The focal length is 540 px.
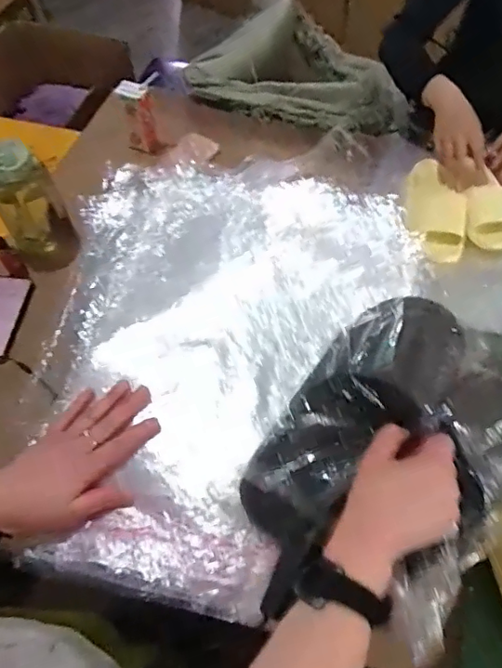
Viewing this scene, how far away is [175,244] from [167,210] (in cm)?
4.1

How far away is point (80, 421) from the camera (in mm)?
554

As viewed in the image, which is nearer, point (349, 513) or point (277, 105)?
point (349, 513)

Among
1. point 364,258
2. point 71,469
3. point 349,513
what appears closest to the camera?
point 71,469

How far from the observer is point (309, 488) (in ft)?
1.61

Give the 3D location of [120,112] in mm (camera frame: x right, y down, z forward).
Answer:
(-262, -443, 1092)

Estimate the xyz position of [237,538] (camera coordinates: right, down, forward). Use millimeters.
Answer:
(-13, 193, 506)

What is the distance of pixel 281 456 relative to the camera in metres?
0.50

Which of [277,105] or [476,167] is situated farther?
[277,105]

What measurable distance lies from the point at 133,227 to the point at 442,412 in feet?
1.31

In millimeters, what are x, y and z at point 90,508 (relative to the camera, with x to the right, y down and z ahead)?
(-156, 170, 524)

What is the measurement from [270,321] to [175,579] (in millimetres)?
288

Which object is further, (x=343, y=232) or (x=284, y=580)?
(x=343, y=232)

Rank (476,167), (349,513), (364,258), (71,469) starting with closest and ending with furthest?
1. (71,469)
2. (364,258)
3. (349,513)
4. (476,167)

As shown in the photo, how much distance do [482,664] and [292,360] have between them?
19.43 inches

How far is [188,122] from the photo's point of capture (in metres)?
1.14

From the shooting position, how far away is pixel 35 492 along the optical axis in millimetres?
510

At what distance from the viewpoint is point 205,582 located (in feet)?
1.63

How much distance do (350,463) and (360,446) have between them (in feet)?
0.06

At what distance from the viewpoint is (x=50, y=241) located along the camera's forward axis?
1.00m

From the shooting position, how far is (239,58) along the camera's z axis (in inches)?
48.39

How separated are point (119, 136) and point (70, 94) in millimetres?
707

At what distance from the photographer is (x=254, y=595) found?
48.6cm
